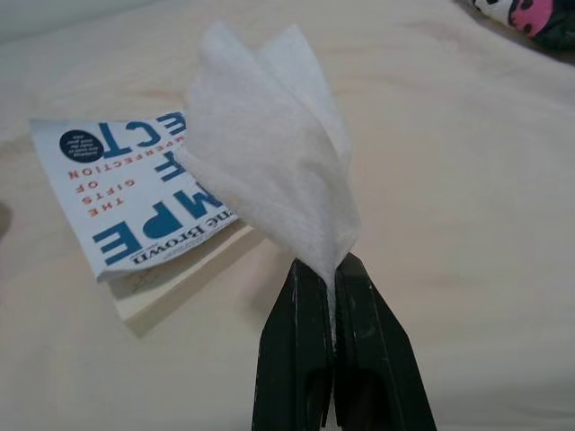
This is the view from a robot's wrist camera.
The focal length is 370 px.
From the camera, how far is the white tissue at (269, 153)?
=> 10.0 centimeters
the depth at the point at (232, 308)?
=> 23.1 centimeters
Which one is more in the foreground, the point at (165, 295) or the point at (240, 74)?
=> The point at (240, 74)
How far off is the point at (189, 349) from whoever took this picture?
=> 21.9 centimeters
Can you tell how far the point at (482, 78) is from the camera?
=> 32.6 centimeters
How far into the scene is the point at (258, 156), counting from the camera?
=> 10.0 centimeters
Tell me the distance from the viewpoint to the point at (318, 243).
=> 8.9 centimeters
